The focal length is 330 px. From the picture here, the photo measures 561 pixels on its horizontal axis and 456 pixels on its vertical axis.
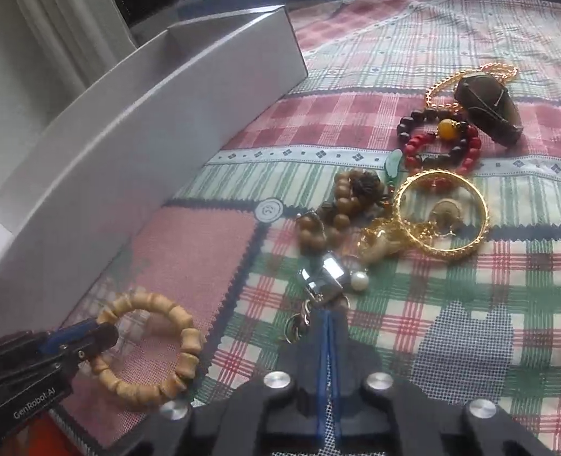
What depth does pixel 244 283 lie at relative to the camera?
0.236 metres

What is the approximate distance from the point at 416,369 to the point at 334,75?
0.336 meters

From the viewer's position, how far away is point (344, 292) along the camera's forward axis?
0.203 meters

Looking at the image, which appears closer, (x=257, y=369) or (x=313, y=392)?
(x=313, y=392)

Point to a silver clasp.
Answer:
[329, 276]

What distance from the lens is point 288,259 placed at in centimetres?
23.5

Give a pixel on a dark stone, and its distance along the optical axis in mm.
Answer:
(488, 106), 213 mm

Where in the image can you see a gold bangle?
(442,219)

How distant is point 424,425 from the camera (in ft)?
0.187

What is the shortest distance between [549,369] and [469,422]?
123mm

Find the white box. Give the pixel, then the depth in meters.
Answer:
[143, 155], 0.292 meters

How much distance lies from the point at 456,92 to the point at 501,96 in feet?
0.135

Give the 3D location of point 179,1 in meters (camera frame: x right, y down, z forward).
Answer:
(-0.286, -0.581, 0.692)

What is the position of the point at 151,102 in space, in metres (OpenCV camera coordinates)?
(-0.121, -0.113, 0.274)

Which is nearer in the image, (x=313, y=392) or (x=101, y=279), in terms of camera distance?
(x=313, y=392)

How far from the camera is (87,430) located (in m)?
0.201

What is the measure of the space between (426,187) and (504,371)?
139mm

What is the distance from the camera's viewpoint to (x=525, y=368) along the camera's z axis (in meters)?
0.128

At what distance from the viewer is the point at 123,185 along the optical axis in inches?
11.41

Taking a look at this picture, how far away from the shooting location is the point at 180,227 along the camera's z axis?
297 millimetres

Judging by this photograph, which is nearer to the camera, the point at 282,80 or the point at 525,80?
the point at 525,80
